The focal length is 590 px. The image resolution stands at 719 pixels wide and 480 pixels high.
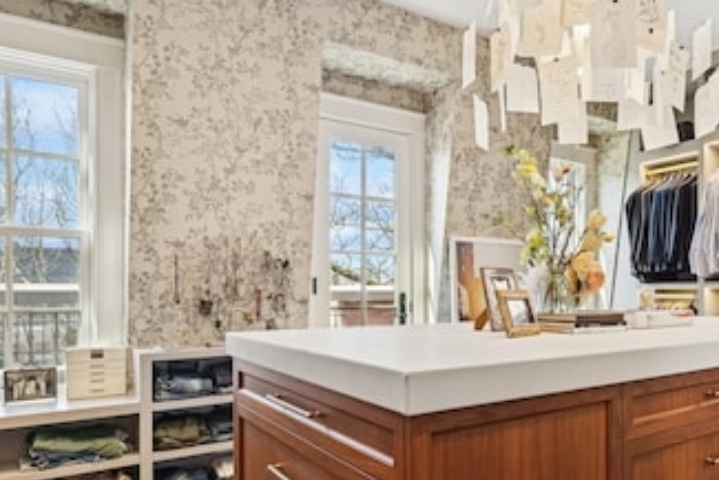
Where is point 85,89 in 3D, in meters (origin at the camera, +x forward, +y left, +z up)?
(3.49, 1.33, 0.74)

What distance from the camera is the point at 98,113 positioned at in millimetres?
3432

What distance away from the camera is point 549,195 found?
1.75 metres

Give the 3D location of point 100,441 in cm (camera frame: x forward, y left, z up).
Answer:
(285, 109, -91)

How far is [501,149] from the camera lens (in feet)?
13.5

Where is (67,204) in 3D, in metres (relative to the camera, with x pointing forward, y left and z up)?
(3.44, 1.41, 0.15)

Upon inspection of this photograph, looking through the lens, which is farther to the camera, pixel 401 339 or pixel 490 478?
pixel 401 339

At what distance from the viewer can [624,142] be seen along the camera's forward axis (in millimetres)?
4721

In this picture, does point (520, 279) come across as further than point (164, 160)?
No

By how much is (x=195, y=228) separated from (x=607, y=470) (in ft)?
8.37

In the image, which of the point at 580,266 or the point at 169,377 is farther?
the point at 169,377

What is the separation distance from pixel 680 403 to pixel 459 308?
2.53 metres

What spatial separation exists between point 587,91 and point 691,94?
3.24 meters

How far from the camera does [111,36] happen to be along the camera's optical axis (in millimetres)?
3508

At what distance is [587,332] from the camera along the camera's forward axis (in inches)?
63.4

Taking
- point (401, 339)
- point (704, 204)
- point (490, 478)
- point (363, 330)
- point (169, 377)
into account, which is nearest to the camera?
point (490, 478)

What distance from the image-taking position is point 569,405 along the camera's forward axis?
1120 millimetres

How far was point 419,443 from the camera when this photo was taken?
977 mm

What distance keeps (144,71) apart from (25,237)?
39.7 inches

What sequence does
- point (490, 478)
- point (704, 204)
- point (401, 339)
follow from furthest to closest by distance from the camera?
1. point (704, 204)
2. point (401, 339)
3. point (490, 478)

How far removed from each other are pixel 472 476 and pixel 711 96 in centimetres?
162

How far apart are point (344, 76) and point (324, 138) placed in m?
0.45

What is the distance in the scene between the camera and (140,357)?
2925mm
